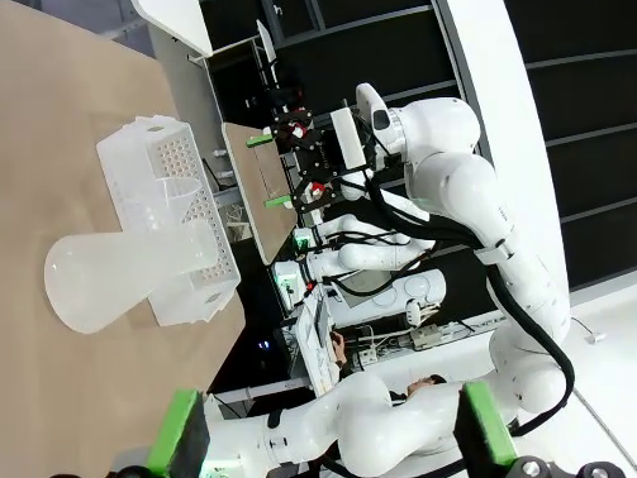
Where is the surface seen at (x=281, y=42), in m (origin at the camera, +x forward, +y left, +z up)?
(4.331, 0.378, 1.985)

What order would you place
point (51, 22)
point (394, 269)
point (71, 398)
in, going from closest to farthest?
point (71, 398) → point (51, 22) → point (394, 269)

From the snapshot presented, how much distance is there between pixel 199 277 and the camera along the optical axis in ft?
2.579

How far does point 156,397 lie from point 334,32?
4.445m

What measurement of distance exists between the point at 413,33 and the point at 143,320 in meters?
4.513

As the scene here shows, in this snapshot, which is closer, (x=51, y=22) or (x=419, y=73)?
(x=51, y=22)

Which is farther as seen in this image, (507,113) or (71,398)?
(507,113)

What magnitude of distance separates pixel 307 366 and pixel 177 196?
53.29 inches

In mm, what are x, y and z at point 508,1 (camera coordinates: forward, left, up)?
(4118, -1967, 2545)

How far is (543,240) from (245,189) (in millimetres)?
3828

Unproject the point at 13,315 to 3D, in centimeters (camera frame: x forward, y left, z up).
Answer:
(33.7, 26.9, -6.2)

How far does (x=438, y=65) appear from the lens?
4370 millimetres

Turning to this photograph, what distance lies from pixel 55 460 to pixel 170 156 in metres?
0.543

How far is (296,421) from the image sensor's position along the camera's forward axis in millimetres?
808

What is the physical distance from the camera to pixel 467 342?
14.225 ft

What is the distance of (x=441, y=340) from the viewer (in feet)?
14.817

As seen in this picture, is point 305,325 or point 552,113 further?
point 552,113

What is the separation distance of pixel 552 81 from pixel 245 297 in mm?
4121

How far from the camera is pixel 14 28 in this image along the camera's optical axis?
407 mm

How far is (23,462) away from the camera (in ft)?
0.937

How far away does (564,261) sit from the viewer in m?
4.547

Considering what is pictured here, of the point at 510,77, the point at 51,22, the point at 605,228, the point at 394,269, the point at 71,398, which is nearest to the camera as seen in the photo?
the point at 71,398

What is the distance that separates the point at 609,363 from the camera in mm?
3492
